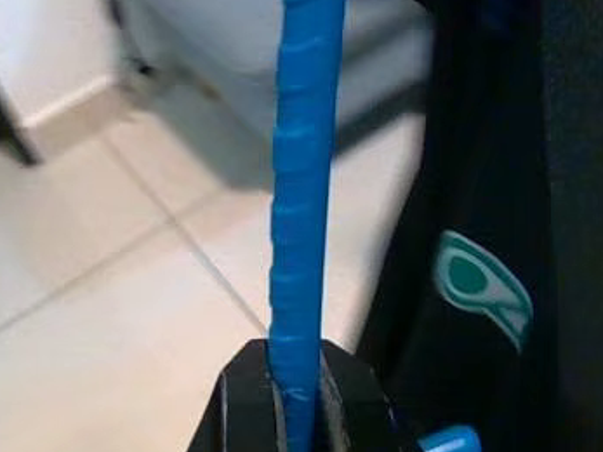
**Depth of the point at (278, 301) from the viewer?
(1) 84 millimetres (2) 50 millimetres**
1

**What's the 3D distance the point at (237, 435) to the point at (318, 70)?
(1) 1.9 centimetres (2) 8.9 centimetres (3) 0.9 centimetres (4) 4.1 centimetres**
4

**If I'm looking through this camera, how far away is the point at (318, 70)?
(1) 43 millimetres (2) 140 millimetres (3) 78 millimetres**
3

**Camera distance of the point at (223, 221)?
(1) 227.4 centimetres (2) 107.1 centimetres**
2

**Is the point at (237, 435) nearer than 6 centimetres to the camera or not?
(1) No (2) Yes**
1

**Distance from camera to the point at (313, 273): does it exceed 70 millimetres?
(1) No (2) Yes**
2

